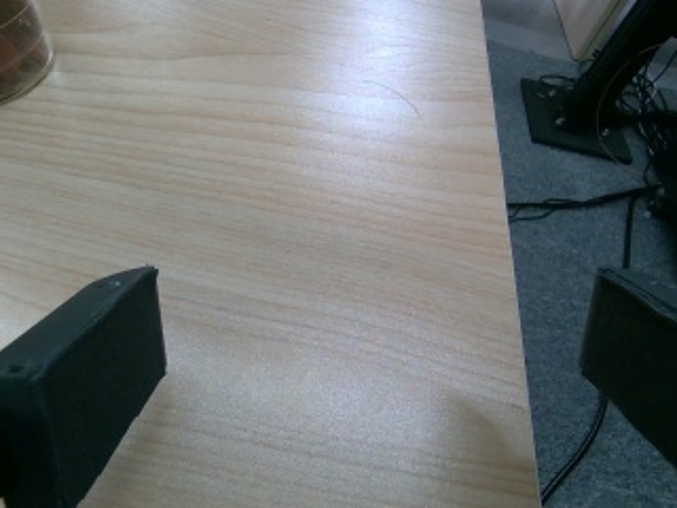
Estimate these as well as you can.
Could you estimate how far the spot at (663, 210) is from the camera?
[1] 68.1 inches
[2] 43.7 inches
2
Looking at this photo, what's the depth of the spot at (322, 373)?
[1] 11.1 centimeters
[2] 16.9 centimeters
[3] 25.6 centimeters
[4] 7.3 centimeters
1
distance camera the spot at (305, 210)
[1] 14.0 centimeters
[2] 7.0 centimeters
1
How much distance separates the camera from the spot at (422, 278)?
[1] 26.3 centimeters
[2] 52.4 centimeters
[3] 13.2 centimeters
3
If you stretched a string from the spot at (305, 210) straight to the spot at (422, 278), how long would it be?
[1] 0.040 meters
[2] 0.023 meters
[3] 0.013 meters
1
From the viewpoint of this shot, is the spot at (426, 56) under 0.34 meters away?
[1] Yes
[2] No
1
